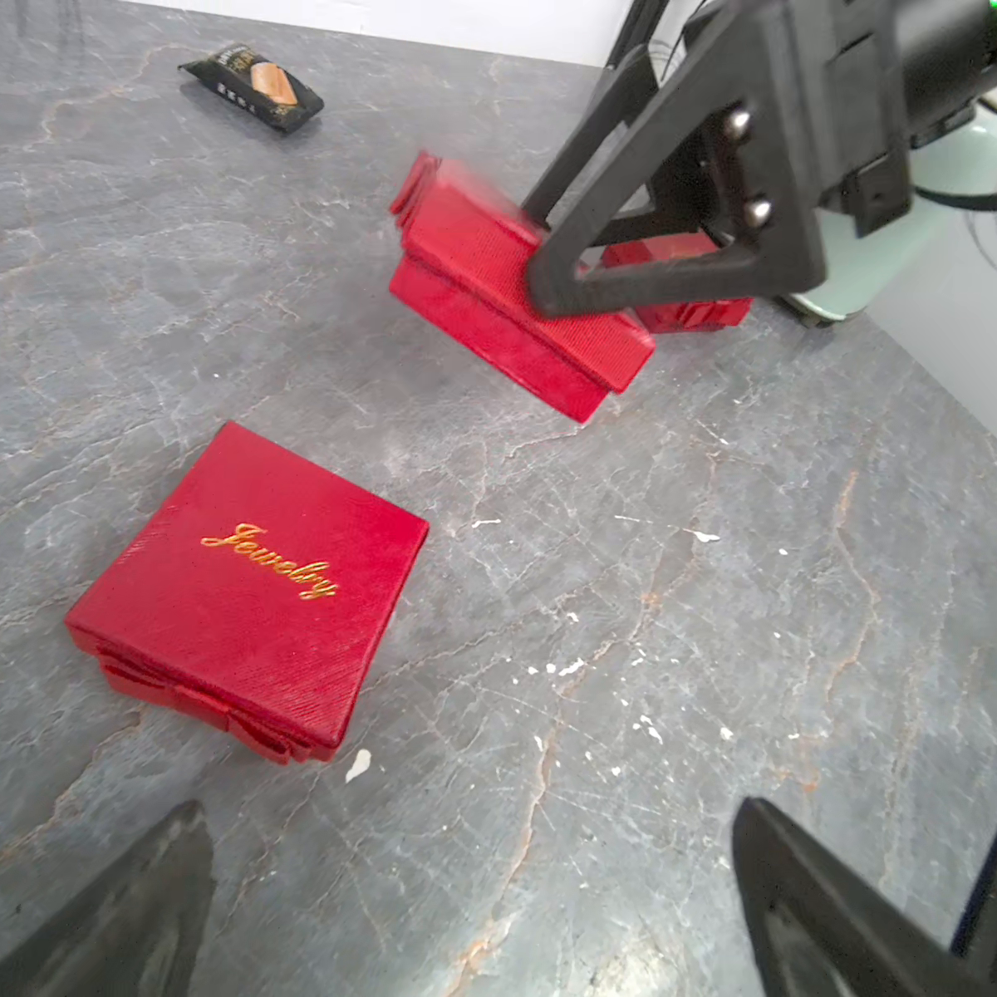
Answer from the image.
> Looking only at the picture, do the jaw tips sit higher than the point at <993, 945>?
Yes.
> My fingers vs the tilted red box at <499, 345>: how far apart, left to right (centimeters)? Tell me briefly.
Approximately 0.9 cm right.
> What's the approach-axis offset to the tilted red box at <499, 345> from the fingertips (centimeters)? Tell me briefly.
Close to 12.2 cm.
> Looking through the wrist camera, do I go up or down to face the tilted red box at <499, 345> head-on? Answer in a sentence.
That's a move up.
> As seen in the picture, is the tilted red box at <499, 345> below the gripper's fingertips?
No.
